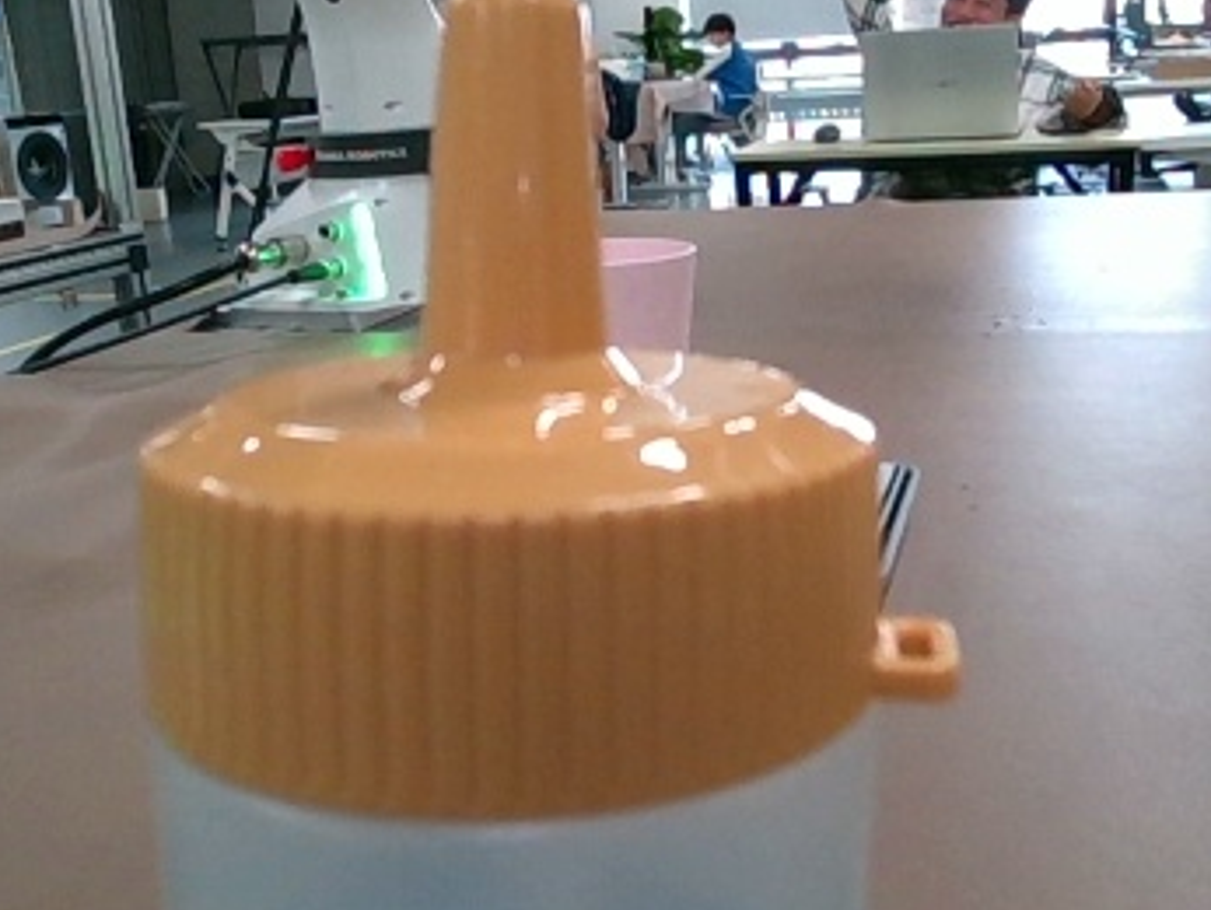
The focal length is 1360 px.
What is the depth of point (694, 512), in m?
0.080
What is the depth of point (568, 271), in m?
0.097
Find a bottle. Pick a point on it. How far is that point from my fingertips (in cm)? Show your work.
Where the fingertips would meet: pixel (574, 856), depth ≈ 16.4 cm
Bottle: pixel (519, 677), depth ≈ 7.7 cm
Ahead = object depth − fingertip depth = 7.7 − 16.4 = -8.7 cm
Right of the fingertips ≈ 0.3 cm
Down from the fingertips ≈ -4.2 cm
Total distance = √(ahead² + right² + down²) = √((-8.7)² + 0.3² + (-4.2)²) = 9.7 cm
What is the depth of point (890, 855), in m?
0.332
